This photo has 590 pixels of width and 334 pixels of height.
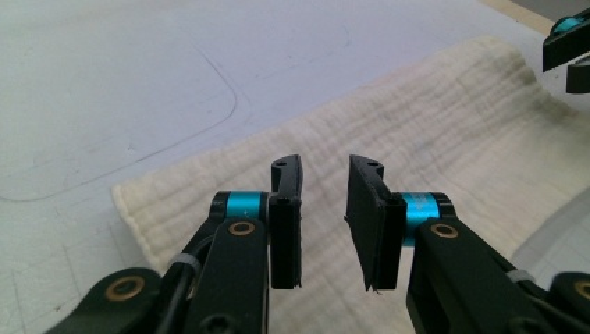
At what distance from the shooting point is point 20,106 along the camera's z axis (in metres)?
0.184

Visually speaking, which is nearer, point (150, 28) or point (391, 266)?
point (391, 266)

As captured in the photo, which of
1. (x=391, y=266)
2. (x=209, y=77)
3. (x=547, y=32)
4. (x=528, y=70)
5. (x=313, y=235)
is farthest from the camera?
(x=547, y=32)

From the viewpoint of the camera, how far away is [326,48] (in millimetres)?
261

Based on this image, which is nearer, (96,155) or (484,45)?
(96,155)

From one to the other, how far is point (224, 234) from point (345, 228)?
0.104 m

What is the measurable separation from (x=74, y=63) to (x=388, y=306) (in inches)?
10.03

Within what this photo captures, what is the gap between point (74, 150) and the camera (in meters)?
0.170

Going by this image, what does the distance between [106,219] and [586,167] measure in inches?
11.95

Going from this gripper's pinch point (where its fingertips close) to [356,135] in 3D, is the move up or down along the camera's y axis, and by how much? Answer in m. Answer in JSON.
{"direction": "up", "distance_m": 0.027}

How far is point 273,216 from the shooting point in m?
0.076

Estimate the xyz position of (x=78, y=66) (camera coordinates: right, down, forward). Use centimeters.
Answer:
(-15.3, -7.2, 21.2)

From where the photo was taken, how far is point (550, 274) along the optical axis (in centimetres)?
15.8

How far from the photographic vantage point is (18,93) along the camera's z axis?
19.0 cm

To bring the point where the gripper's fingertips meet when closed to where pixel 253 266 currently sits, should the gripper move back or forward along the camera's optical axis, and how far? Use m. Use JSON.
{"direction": "back", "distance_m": 0.056}

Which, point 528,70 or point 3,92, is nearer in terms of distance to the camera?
point 3,92

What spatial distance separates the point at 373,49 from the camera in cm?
26.9

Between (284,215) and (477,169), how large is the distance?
0.173 m

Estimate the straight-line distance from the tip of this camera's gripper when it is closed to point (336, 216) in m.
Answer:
0.055

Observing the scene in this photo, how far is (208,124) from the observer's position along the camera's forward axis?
0.193 m

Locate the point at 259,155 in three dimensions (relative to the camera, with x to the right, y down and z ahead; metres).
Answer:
(-0.020, -0.007, 0.169)

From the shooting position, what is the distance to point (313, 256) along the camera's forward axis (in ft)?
0.491

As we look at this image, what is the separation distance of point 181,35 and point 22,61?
109mm

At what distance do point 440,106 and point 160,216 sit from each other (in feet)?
0.615

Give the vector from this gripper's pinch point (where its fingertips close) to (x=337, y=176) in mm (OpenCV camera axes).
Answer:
(15, -2, 61)

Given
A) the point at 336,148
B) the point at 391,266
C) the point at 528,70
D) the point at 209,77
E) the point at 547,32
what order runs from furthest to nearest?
the point at 547,32, the point at 528,70, the point at 209,77, the point at 336,148, the point at 391,266

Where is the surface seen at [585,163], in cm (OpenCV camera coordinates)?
(20.4, -0.3, 21.2)
